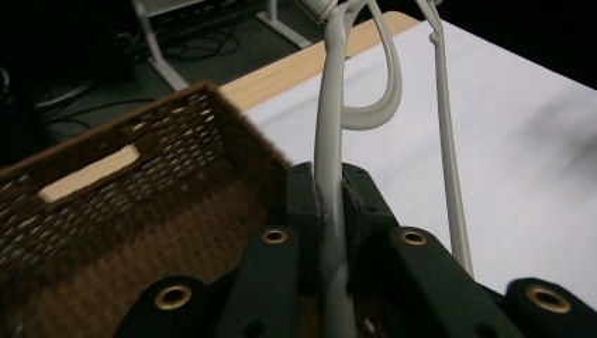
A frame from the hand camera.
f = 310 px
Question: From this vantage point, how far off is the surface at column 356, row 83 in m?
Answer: 0.506 m

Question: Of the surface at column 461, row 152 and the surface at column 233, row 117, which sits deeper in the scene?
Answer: the surface at column 461, row 152

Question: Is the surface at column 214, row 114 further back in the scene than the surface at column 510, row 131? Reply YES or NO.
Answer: NO

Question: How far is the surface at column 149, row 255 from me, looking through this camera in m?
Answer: 0.315 m

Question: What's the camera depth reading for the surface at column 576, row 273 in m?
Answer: 0.321 m

